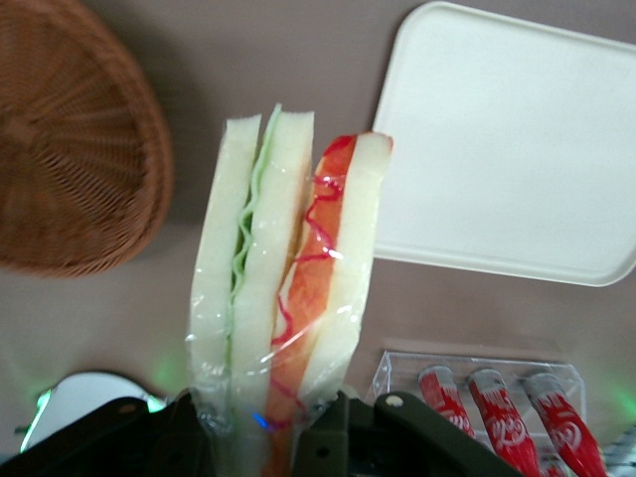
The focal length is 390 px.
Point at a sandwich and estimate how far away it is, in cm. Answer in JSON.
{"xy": [282, 289], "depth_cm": 11.1}
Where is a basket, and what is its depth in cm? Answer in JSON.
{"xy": [71, 149], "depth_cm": 37.2}
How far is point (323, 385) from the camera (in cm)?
11.1
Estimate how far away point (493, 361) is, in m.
0.60
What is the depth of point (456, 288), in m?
0.51
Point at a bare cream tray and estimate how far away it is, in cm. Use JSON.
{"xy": [516, 138], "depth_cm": 39.6}
